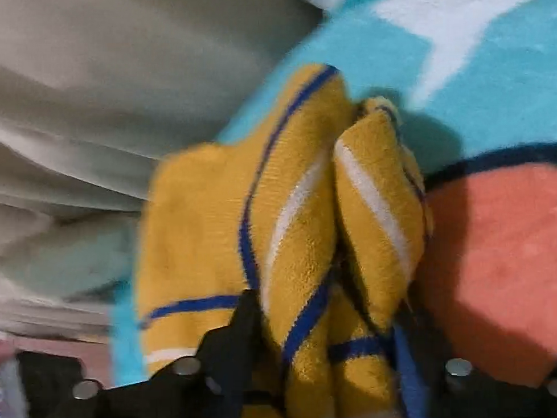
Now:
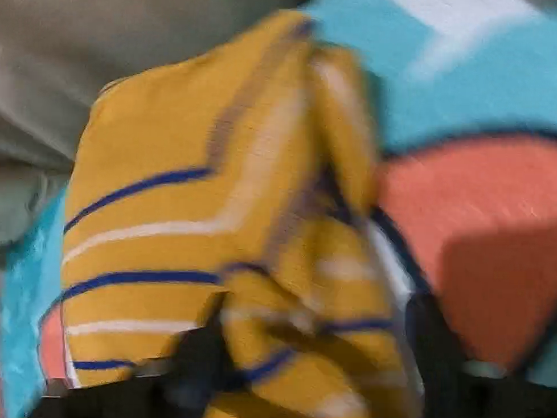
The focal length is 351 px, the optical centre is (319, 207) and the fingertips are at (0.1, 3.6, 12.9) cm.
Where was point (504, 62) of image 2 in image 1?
[502, 66]
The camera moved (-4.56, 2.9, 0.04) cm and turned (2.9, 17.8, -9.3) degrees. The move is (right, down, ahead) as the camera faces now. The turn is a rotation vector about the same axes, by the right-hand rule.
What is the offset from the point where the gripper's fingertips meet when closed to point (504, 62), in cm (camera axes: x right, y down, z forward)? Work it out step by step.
In image 1: (502, 66)
Lens distortion: large, but it has little effect on this depth
With the camera's turn undone = (502, 66) rotated by (-2.9, -17.8, 9.3) degrees = (394, 119)
Parallax in x = 394 - 504 = -110 px
Pixels from centre = 394 - 319 = 75 px
Depth = (focal length · move right - pixels from centre · move ahead) / parallax = (351 · (-4.56) - 75 · 0.04) / (-110) = (-1600.56 - 3) / (-110) = -1603.56 / (-110) = 14.6 cm
Right of the camera ≈ 9.2 cm
Down from the camera ≈ -7.2 cm
From the fingertips = (right, down, depth) - fingertips = (9.2, -7.2, 14.6) - (0.1, 3.6, 12.9) = (9.1, -10.8, 1.7) cm
Would closing now pinch that exact spot? no
